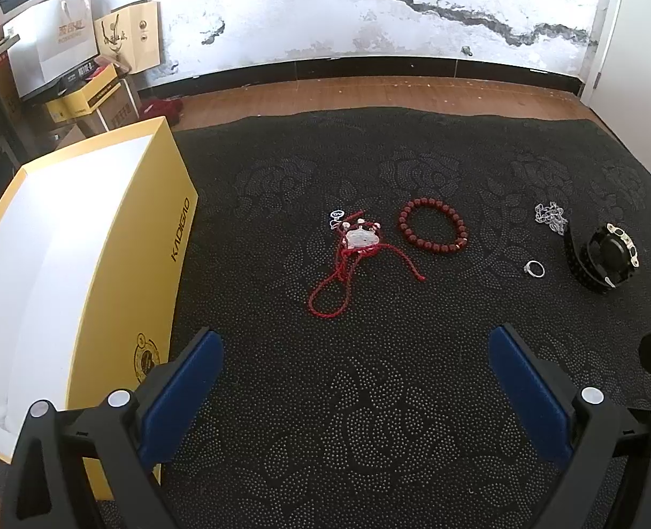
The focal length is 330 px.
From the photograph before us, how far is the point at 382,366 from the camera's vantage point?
0.228 m

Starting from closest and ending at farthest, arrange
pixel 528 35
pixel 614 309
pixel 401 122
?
1. pixel 614 309
2. pixel 401 122
3. pixel 528 35

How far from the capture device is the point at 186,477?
0.187 m

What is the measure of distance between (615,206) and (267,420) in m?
0.448

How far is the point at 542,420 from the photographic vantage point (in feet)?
0.219

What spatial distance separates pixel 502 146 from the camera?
358 millimetres

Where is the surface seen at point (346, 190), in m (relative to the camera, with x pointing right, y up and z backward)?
(0.021, 0.076, -0.332)

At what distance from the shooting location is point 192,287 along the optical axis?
0.280 meters

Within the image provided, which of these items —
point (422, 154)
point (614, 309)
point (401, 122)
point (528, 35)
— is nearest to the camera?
point (614, 309)

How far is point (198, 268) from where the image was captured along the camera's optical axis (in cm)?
29.1

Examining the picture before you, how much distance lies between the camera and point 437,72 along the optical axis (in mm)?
1330

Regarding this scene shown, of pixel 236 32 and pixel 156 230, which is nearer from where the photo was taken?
pixel 156 230

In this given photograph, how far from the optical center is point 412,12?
1100 millimetres

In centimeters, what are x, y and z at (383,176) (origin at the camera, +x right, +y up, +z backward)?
(6.1, 9.4, -33.8)

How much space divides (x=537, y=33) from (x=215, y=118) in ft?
5.348

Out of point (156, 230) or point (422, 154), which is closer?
point (156, 230)

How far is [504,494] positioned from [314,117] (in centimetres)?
46.7

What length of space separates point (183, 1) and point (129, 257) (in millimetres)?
1518

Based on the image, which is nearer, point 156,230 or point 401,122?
point 156,230

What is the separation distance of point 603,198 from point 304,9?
4.559ft

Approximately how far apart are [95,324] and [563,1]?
1968mm

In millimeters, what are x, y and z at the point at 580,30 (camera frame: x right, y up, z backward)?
(1315, 1199, -974)

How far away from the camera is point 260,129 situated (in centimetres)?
41.3
